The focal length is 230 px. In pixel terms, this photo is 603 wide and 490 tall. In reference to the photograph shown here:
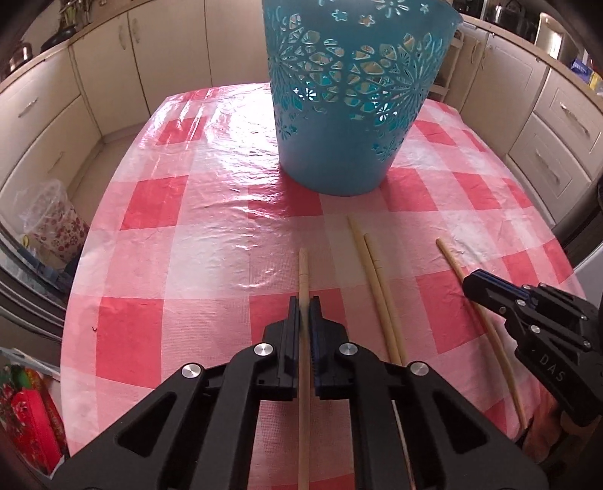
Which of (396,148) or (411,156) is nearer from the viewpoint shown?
(396,148)

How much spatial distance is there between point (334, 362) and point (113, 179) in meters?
0.246

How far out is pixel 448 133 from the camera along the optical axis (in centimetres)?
26.8

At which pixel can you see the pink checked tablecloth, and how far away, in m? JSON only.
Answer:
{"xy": [211, 241], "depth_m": 0.150}

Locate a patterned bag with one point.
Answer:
[53, 226]

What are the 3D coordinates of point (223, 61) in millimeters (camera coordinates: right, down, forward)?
(-351, -847, 775)

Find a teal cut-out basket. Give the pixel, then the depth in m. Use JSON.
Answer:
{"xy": [352, 101], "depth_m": 0.108}

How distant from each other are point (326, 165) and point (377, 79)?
7.3 centimetres

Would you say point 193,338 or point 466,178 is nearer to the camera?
point 193,338

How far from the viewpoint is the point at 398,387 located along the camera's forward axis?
2.51 inches

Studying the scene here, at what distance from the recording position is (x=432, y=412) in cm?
4.5

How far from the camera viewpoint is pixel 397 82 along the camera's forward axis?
94 millimetres

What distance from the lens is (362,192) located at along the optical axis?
0.596 feet

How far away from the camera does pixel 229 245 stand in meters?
0.150

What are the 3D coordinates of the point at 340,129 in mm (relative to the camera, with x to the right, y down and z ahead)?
(25, -70, 126)

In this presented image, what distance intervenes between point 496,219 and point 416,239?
0.419 ft

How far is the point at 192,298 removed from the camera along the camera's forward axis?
12.7 centimetres

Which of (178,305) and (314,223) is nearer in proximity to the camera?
(178,305)

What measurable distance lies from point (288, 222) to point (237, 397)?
0.409ft

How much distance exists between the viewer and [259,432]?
3.54 inches
